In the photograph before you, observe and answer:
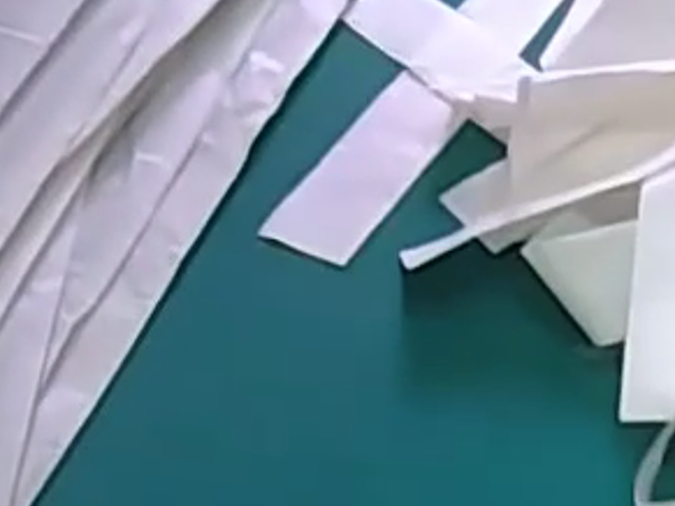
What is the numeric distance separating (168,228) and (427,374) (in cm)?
14.0

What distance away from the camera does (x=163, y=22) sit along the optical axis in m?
0.655

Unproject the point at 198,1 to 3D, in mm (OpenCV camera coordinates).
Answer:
(-69, -125, 673)

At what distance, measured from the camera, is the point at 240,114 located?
63.5 centimetres

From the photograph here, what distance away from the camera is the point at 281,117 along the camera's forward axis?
0.633m

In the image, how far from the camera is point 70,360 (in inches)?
21.13

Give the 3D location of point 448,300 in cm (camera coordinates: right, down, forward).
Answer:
(4.6, 2.0, 54.5)

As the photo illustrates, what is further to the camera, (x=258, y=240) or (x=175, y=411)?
(x=258, y=240)

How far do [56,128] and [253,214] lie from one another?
9.2 centimetres

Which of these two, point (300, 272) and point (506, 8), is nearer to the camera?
point (300, 272)

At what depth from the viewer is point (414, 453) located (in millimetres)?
496

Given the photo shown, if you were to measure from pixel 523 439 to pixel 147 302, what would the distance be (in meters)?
0.170

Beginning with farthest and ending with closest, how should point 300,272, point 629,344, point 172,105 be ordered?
point 172,105 > point 300,272 > point 629,344

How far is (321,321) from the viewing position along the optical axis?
547 millimetres

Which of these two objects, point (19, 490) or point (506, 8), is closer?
point (19, 490)

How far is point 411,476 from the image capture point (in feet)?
1.602

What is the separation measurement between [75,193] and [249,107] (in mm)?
100

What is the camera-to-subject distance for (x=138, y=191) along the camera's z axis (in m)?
0.597

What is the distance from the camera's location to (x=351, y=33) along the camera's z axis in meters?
0.679

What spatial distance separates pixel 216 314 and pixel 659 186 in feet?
0.612

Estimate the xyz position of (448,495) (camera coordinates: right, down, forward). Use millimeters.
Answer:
(40, 88, 480)

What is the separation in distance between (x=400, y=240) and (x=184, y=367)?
10.7 centimetres

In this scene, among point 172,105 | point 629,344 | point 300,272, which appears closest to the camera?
point 629,344
